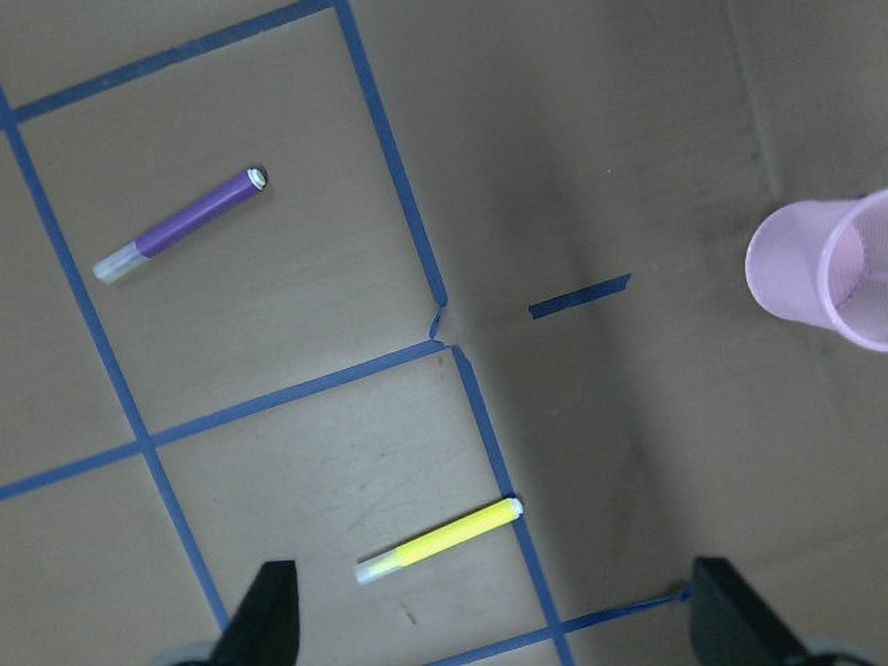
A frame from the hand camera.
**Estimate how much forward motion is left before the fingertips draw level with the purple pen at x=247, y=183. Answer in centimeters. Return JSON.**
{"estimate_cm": 28.4}

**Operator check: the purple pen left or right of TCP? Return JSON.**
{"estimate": "left"}

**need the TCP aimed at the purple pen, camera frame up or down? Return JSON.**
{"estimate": "up"}

